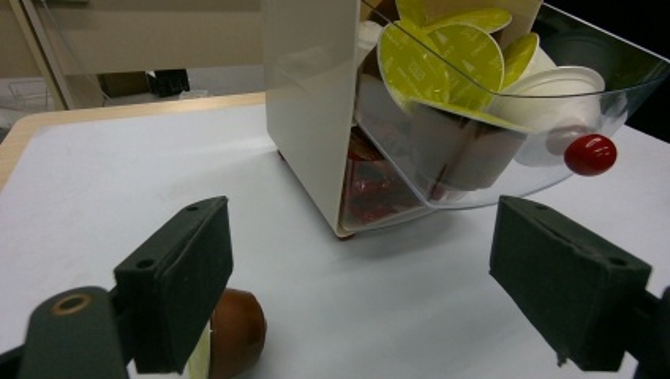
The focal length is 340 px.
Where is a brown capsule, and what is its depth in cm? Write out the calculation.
Location: (234, 332)
Endpoints: (212, 333), (264, 333)
Span in the image = 264 - 212 = 52 px
Real span ≈ 2.5 cm
Depth = focal length × real span / span in the image = 340 × 2.5 / 52 = 16.3 cm
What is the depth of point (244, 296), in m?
0.173
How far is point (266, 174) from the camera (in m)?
0.322
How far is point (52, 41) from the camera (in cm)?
127.2
